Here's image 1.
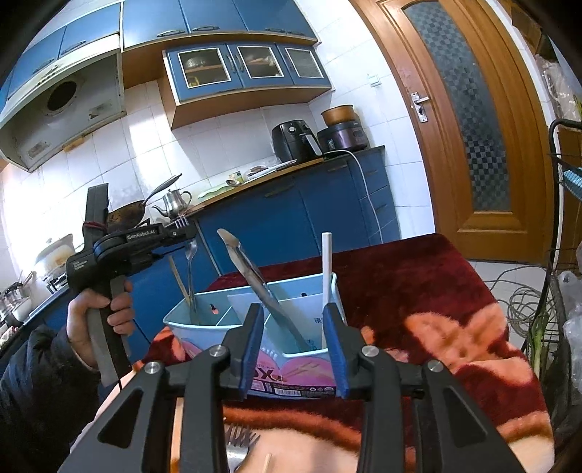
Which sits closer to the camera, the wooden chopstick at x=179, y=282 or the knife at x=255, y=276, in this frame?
The knife is nearer the lens.
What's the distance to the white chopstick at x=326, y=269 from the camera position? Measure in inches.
Depth: 7.3 inches.
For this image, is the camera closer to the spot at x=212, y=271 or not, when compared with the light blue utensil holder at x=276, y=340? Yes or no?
no
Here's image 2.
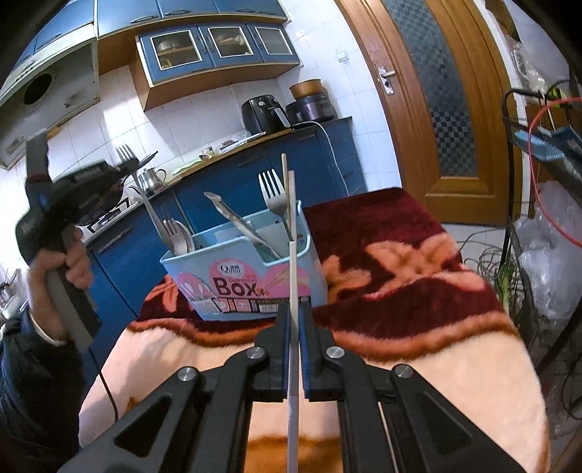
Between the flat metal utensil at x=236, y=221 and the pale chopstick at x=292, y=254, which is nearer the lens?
Looks like the pale chopstick.
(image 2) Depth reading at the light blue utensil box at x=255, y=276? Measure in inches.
About 9.1 inches from the camera.
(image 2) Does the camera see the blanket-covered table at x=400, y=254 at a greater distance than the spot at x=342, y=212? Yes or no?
no
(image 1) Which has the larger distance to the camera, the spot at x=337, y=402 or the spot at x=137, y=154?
That would be the spot at x=137, y=154.
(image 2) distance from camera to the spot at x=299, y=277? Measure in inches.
The spot at x=299, y=277 sits about 9.1 inches away.
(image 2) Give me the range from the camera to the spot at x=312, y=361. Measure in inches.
Depth: 2.9 inches.
